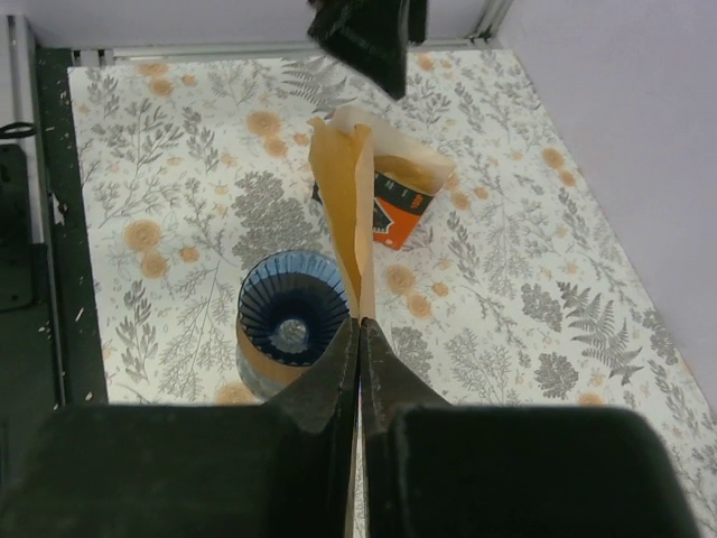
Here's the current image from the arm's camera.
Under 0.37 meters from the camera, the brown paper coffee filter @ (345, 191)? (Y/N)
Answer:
Y
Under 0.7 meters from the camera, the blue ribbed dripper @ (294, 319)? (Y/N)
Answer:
Y
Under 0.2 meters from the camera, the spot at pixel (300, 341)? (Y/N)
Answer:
N
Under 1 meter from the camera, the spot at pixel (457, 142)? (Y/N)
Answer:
Y
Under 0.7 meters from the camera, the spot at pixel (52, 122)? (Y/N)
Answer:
Y
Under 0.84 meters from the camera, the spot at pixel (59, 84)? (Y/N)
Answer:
Y
